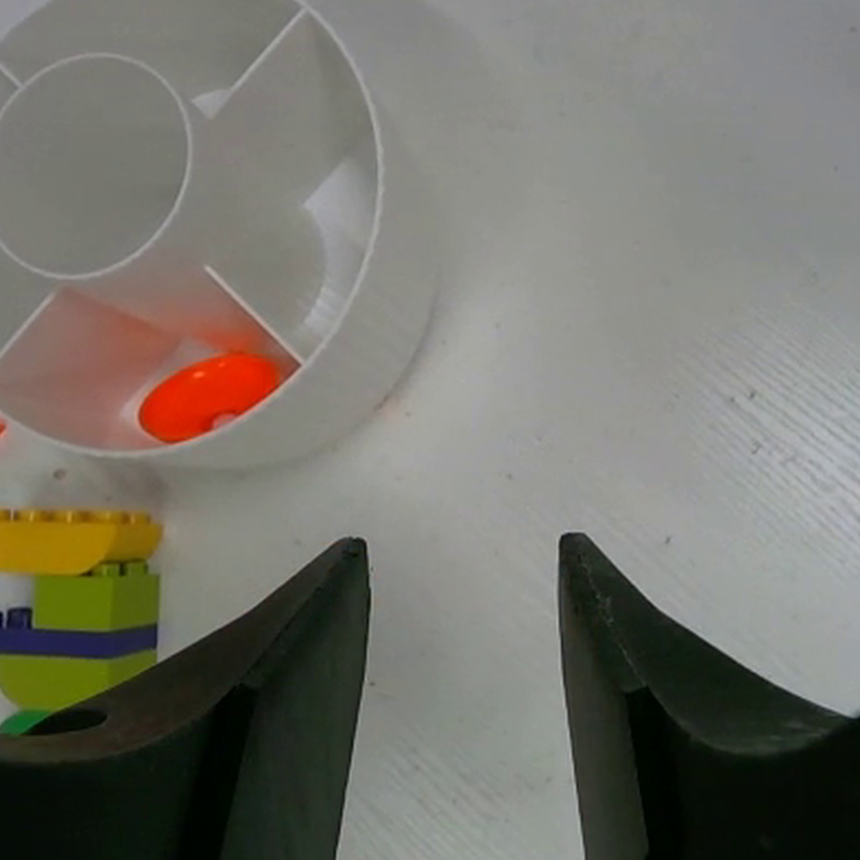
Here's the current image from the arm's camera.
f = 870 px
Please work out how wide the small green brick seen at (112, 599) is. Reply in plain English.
Measured across, the small green brick seen at (112, 599) comes to 2.2 centimeters.
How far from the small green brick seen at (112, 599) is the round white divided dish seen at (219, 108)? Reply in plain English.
Going straight from the round white divided dish seen at (219, 108) to the small green brick seen at (112, 599) covers 17.4 centimeters.
